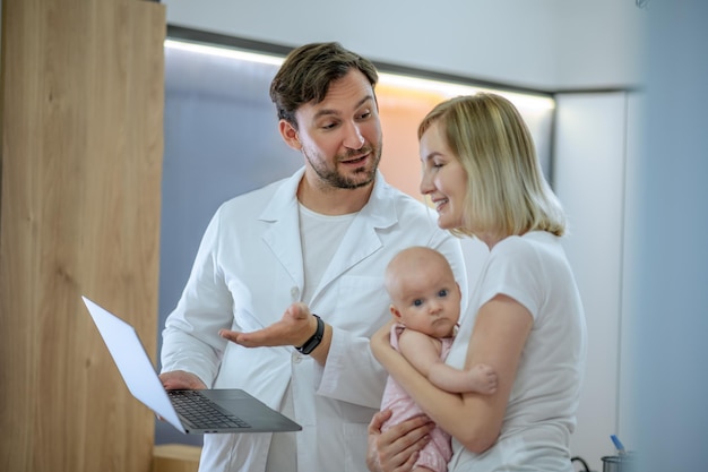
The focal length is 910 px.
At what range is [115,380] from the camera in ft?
10.7

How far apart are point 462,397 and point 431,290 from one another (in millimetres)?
312

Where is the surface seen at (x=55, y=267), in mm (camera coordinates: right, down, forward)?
(-1018, 108, 3109)

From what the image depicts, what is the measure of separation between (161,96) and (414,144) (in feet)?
4.96

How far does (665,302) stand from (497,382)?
0.66m

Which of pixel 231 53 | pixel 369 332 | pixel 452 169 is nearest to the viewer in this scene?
pixel 452 169

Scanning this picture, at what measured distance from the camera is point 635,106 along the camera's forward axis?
33.7 inches

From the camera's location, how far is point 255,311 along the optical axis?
7.27 ft

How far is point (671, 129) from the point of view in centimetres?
81

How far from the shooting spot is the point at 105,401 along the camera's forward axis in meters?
3.25

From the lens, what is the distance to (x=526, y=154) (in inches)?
64.3

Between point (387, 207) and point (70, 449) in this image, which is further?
point (70, 449)

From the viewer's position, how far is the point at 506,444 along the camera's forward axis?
1495 mm

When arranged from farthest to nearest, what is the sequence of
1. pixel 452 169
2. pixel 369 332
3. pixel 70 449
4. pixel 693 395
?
1. pixel 70 449
2. pixel 369 332
3. pixel 452 169
4. pixel 693 395

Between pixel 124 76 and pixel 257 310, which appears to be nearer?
pixel 257 310

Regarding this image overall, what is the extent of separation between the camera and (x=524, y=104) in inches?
195

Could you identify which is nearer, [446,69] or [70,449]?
[70,449]

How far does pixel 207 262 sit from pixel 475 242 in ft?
8.06

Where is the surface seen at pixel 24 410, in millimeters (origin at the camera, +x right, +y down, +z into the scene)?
(-1100, 581, 3037)

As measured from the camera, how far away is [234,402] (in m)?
1.89

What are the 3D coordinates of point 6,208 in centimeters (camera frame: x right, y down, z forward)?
(-115, -9, 300)

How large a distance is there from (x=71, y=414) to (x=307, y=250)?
4.50ft

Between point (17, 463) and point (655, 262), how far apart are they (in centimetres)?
271
